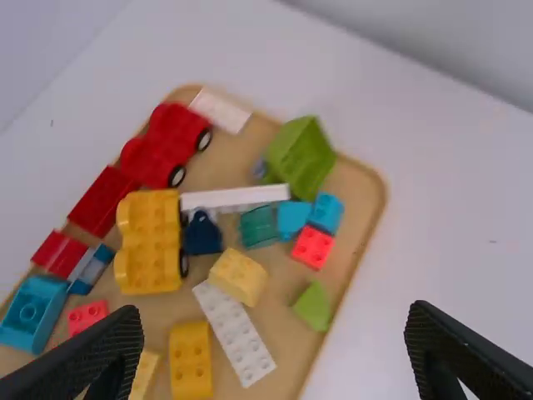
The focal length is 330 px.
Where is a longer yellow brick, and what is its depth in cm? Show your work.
Location: (192, 362)
Opposite edges: (169, 360), (211, 359)
Size in the image = √((211 - 169)² + (360 - 359)²) = 42 px
True size ≈ 3.5 cm
Depth = focal length · true size / size in the image = 330 · 3.5 / 42 = 27.5 cm
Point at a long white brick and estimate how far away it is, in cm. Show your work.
Location: (234, 197)
Opposite edges: (181, 205), (290, 195)
Size in the image = √((290 - 181)² + (205 - 195)²) = 109 px
True size ≈ 10.0 cm
Depth = focal length · true size / size in the image = 330 · 10.0 / 109 = 30.3 cm
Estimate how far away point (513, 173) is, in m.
0.363
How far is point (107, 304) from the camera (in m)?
0.303
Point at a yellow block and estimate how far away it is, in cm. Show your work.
Location: (238, 277)
Opposite edges: (217, 261), (262, 291)
Size in the image = √((262 - 217)² + (291 - 261)²) = 54 px
True size ≈ 5.0 cm
Depth = focal length · true size / size in the image = 330 · 5.0 / 54 = 30.6 cm
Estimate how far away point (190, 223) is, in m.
0.299
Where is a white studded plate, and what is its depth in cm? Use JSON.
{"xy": [234, 333], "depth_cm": 29.1}
